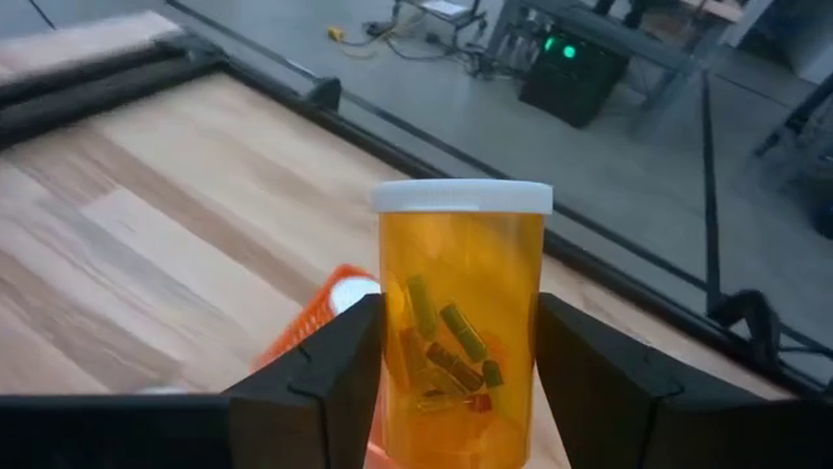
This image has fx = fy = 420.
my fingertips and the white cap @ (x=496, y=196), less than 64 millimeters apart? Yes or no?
yes
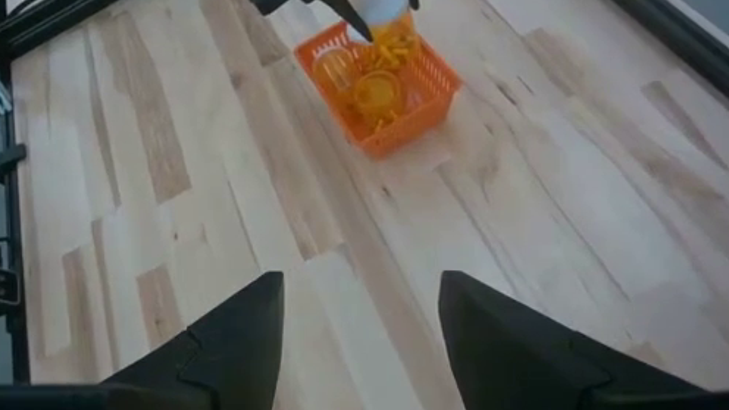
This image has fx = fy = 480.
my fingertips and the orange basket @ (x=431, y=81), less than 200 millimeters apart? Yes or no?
no
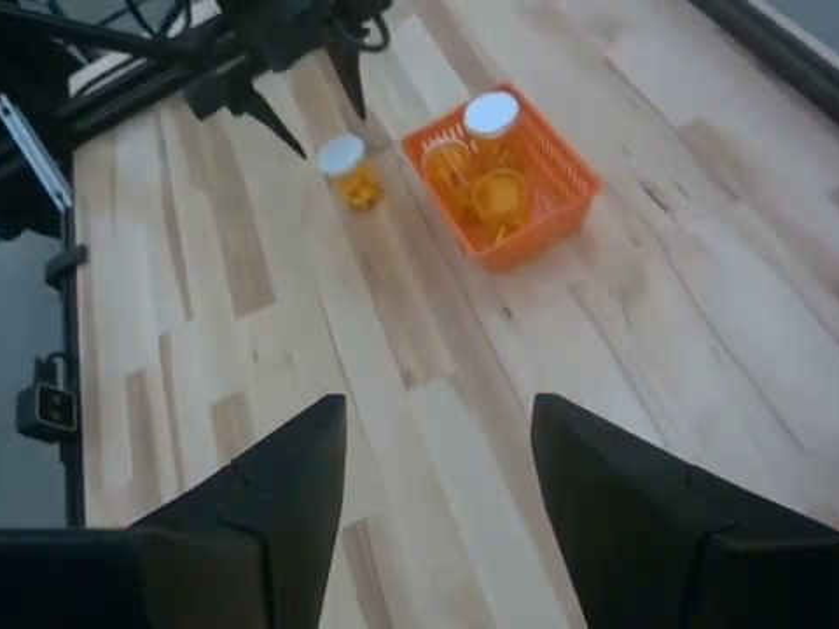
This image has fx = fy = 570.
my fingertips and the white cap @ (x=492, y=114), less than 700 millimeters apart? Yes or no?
yes
